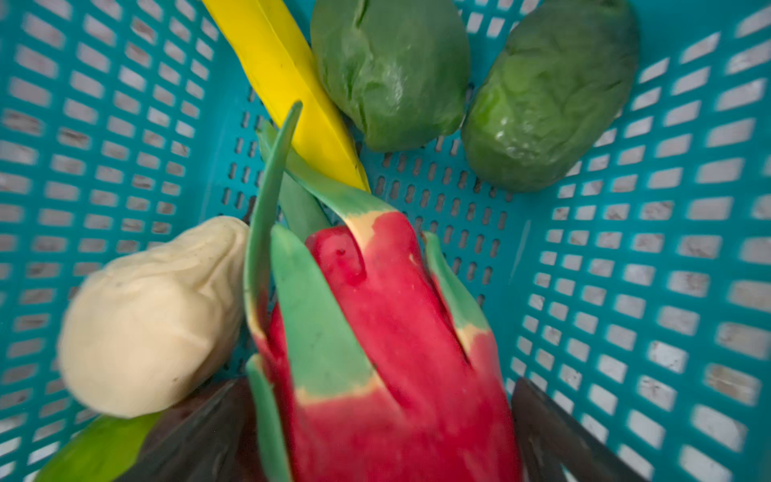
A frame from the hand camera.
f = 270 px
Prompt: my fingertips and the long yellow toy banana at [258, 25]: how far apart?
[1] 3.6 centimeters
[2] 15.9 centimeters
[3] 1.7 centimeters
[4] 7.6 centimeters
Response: 2

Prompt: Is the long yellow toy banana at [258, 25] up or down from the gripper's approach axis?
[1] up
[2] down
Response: 1

